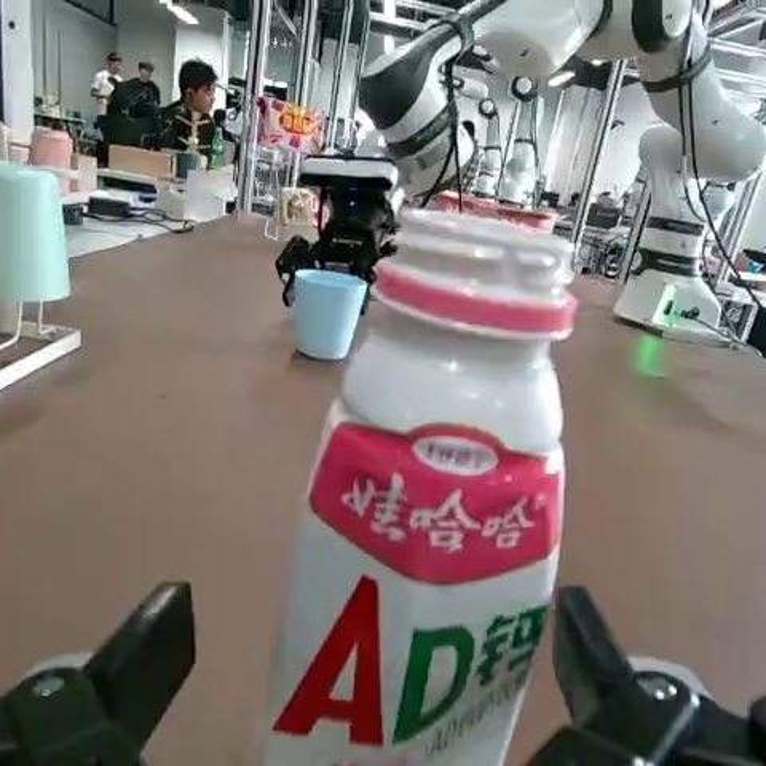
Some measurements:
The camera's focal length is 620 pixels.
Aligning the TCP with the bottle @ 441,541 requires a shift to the right.
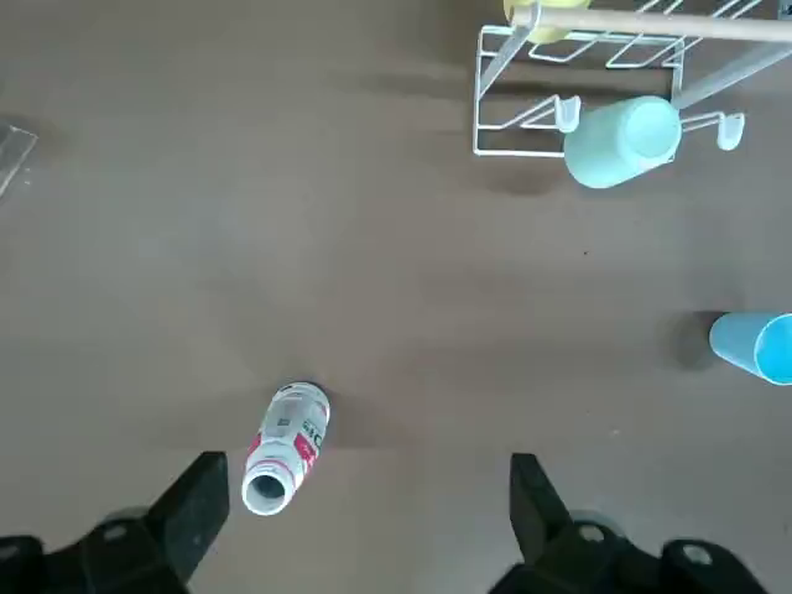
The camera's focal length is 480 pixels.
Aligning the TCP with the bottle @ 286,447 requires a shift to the left.
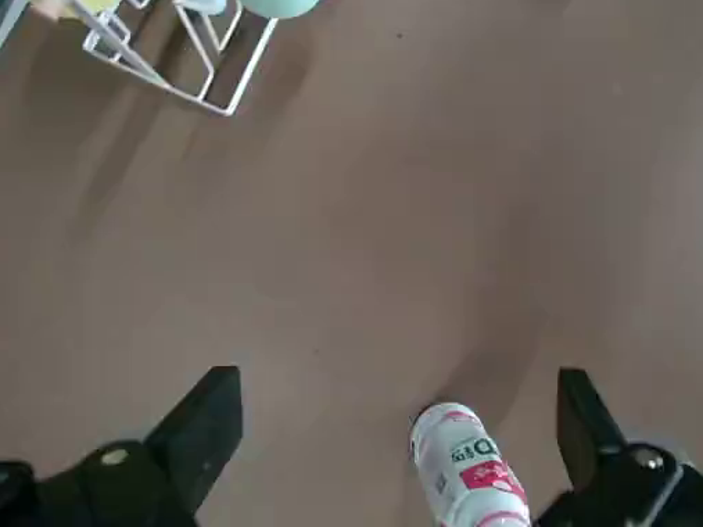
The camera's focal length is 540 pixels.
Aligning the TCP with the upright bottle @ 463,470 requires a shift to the right.
